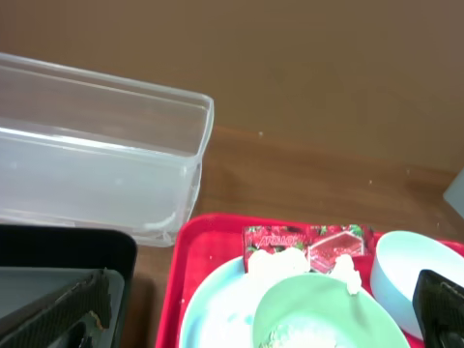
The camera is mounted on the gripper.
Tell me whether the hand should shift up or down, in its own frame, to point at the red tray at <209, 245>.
Down.
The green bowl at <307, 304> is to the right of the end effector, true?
Yes.
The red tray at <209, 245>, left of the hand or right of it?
Left.
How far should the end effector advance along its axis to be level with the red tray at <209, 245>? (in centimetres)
19.9 centimetres.
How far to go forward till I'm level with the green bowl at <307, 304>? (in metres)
0.121 metres.
